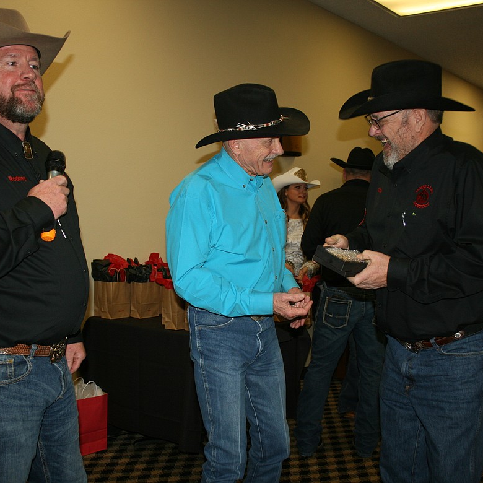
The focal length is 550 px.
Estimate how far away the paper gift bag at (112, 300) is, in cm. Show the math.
Opposite edges: (112, 282), (112, 319)
Real size: about 22.2 cm
Size in pixels = 319 - 282 = 37 px
Depth = focal length * real size / size in pixels = 550 * 22.2 / 37 = 330.0 cm
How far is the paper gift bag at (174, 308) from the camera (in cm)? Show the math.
Opposite edges: (172, 289), (172, 330)
Real size: about 22.7 cm
Size in pixels = 330 - 289 = 41 px
Depth = focal length * real size / size in pixels = 550 * 22.7 / 41 = 304.5 cm
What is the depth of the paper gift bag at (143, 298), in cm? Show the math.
Opposite edges: (145, 282), (145, 318)
Real size: about 21.8 cm
Size in pixels = 318 - 282 = 36 px
Depth = focal length * real size / size in pixels = 550 * 21.8 / 36 = 333.1 cm
